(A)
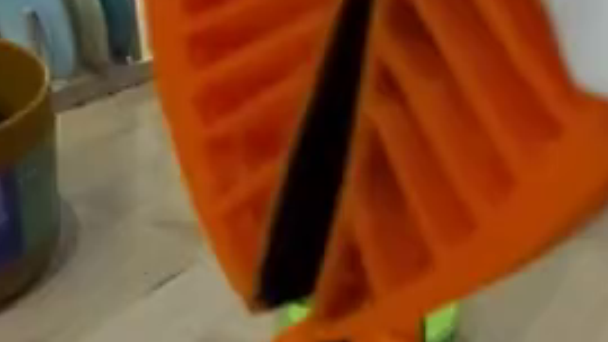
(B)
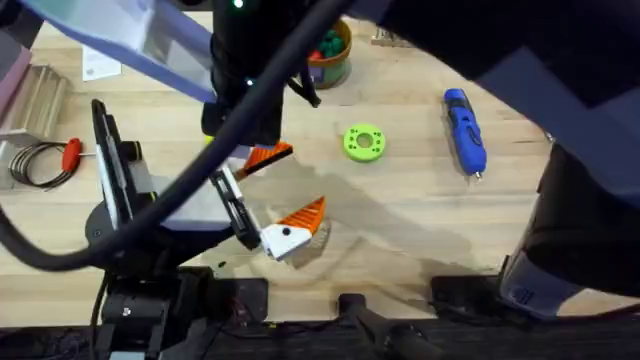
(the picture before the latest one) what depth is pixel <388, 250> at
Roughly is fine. Somewhere near 12 cm.
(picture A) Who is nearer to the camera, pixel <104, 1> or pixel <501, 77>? Should be pixel <501, 77>.
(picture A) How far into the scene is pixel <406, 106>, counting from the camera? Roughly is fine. Roughly 12 cm from the viewpoint.
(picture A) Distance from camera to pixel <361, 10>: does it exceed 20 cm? Nope.
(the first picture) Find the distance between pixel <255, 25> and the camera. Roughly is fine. It's roughly 14 cm from the lens.
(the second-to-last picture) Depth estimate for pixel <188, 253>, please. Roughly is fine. 47 cm, roughly.
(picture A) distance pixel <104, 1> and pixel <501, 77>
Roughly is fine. 53 cm or so.
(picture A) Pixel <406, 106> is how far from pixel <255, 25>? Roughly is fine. roughly 3 cm
